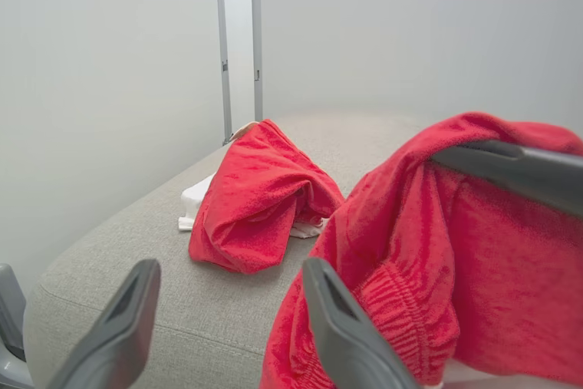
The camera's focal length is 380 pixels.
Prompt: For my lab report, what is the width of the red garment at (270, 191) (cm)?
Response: Approximately 10 centimeters

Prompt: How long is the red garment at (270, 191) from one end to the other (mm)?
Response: Approximately 155 millimeters

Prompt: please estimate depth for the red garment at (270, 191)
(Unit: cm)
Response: Approximately 35 centimeters

